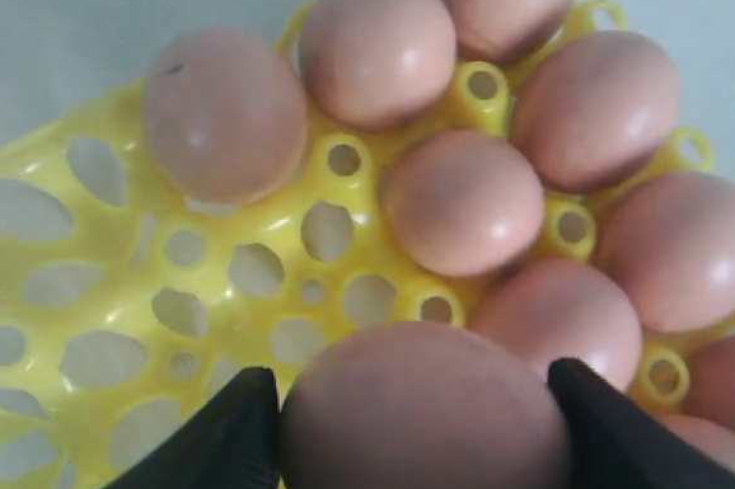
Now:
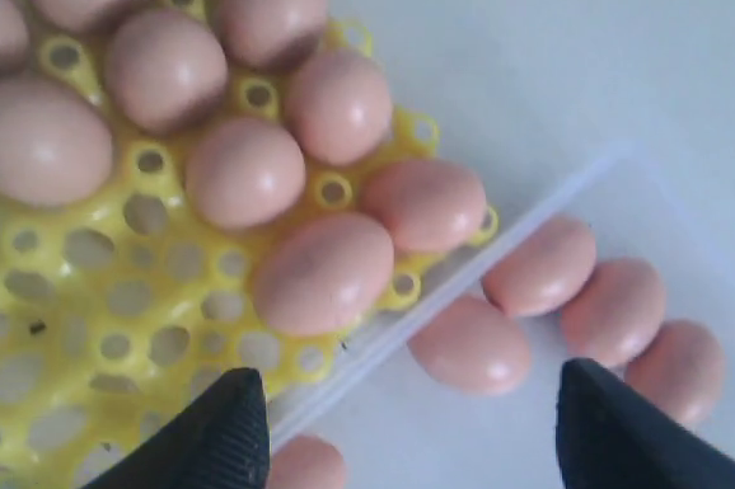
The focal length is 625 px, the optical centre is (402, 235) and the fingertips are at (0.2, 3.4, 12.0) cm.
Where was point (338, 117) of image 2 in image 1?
[696, 274]
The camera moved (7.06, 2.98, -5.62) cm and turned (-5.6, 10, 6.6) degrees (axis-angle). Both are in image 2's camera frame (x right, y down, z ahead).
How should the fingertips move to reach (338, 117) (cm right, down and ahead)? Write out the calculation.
In image 1: (696, 274)
Lens distortion: small
With the camera's turn undone = (696, 274) rotated by (5.6, -10, -6.6) degrees = (571, 186)
Parallax in x = 571 - 338 = 233 px
Pixels from centre = 571 - 402 = 169 px
Depth = (focal length × move right - pixels from centre × move ahead) / parallax = (625 × 7.06 - 169 × (-5.62)) / 233 = (4412.5 - (-949.78)) / 233 = 5362.28 / 233 = 23.0 cm
Right of the camera = (x - centre x) × depth / focal length = (338 - 402) × 23.0 / 625 = -2.4 cm
Down from the camera = (y - centre y) × depth / focal length = (117 - 235) × 23.0 / 625 = -4.3 cm
From the fingertips = (right, down, depth) - fingertips = (-2.4, -4.3, 23.0) - (0.2, 3.4, 12.0) = (-2.6, -7.7, 11.0) cm
Between the fingers? no
